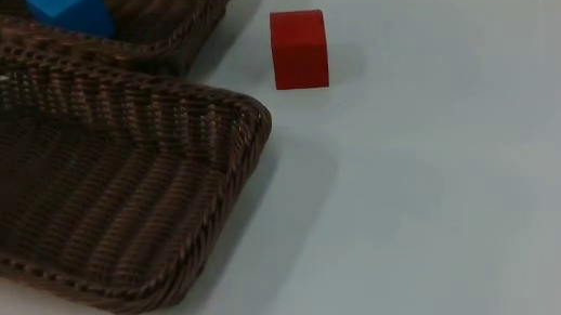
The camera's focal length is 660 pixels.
<question>If the red cube near (299, 39) were nudged slightly rightward in the image, would it get farther sideways from the blue cube near (66, 1)?</question>
<answer>yes</answer>
<question>Is it wrong to say the red cube near (299, 39) isn't to the right of the blue cube near (66, 1)?</question>
<answer>yes</answer>
